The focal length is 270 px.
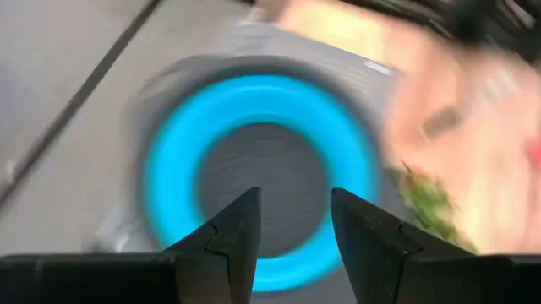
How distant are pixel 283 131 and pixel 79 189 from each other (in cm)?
34.4

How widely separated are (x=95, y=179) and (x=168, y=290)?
46.9cm

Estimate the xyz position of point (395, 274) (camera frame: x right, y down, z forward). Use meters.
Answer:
(0.028, 0.027, 0.062)

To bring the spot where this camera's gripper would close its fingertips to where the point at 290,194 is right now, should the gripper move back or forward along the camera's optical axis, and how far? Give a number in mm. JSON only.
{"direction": "forward", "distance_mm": 161}

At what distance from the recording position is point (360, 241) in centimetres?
7.9

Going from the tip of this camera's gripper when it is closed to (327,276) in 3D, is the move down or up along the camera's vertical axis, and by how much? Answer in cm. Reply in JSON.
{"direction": "down", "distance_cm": 9.2}

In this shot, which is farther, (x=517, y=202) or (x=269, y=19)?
(x=269, y=19)

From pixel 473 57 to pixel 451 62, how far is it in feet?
0.151

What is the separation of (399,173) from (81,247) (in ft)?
1.464

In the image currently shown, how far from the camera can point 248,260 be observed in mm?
80

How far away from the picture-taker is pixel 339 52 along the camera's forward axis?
0.322 meters

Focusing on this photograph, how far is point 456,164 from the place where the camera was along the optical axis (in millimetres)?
446

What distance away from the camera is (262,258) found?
0.832 ft

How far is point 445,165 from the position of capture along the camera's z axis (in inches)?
17.49

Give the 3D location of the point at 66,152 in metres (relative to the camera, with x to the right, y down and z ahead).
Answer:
(-0.334, -0.004, 0.438)

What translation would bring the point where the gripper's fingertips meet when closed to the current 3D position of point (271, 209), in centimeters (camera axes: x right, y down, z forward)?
(-1.1, 3.4, 15.6)

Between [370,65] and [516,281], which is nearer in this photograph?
[516,281]

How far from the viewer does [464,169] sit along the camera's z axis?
17.44 inches

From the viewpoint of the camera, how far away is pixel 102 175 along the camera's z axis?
0.426 metres

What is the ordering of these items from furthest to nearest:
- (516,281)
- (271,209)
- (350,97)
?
1. (350,97)
2. (271,209)
3. (516,281)

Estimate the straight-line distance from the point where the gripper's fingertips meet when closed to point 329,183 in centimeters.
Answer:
17.3

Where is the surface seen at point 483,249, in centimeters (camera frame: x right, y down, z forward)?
(31.3, 14.1, 40.3)

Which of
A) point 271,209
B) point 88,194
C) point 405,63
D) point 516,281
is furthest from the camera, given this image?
point 405,63

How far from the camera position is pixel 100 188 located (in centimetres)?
41.9

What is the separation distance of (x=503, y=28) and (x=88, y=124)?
76.8cm

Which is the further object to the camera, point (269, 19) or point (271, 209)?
point (269, 19)

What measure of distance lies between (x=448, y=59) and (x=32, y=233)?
29.72 inches
